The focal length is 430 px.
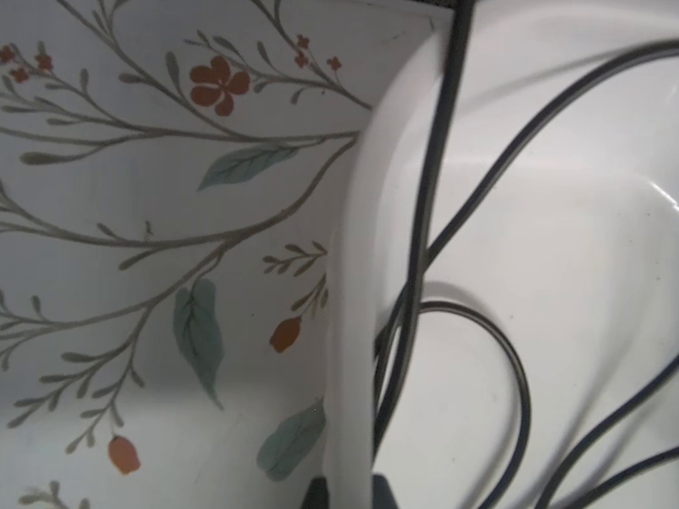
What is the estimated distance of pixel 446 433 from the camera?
0.135 meters

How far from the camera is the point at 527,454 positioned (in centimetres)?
13.9

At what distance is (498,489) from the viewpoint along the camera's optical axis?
136 millimetres

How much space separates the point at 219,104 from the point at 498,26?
0.083 meters

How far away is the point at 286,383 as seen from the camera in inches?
5.10

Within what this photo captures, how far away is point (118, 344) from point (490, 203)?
116 mm

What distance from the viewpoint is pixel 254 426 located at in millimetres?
127

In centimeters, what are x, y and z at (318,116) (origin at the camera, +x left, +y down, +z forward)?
(0.7, -4.0, 13.5)

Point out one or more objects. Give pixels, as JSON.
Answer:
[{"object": "cables", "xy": [459, 1]}]

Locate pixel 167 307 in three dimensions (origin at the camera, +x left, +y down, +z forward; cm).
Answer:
(4.9, 1.4, 12.4)

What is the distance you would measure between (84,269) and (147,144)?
37mm

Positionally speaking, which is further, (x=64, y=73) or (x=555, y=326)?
(x=555, y=326)

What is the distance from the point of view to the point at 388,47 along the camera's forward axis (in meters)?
0.142

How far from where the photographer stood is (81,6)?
0.401 ft

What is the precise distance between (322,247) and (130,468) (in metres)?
0.078

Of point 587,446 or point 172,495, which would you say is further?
point 587,446

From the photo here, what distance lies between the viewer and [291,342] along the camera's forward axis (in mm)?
131
